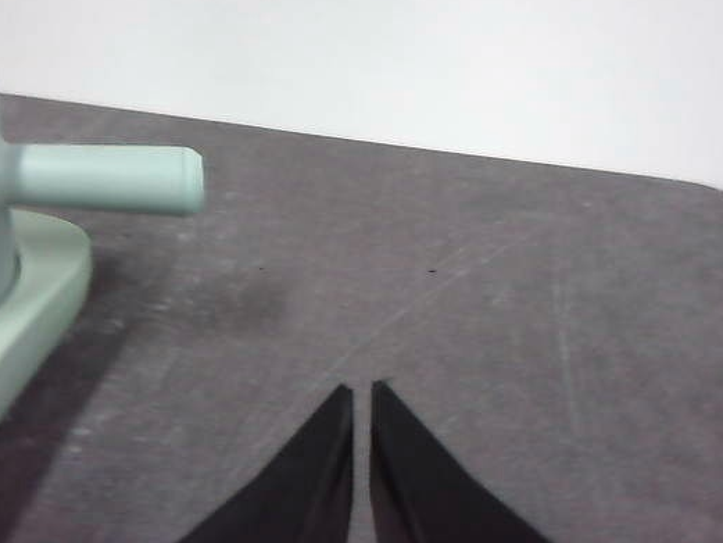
**Question:** Work out how far the point at column 428, row 296 is from the camera's viewpoint. Answer in centimetres. No need to be exact.
**Answer:** Roughly 44 cm from the viewpoint.

**Question:** Say the depth of the point at column 709, row 328. Answer in centimetres. No need to be exact.
**Answer:** The depth is 45 cm.

**Question:** What distance is the point at column 441, row 388 from the camera at? Answer in centimetres. No need to be exact.
**Answer:** 35 cm or so.

**Question:** Depth of the point at column 722, row 32 from the viewer? Answer in centimetres. No need to be exact.
**Answer:** Around 65 cm.

**Question:** What's the depth of the point at column 659, row 125 in this frame? Answer in centimetres. No need to be exact.
**Answer:** About 70 cm.

**Question:** Estimate the distance between the camera and the point at column 46, row 57. Answer in centimetres. No need to be exact.
**Answer:** It's 68 cm away.

**Question:** what's the real distance the point at column 659, row 125 to the point at column 722, row 32
Answer in centimetres. No need to be exact.
**Answer:** Around 11 cm.

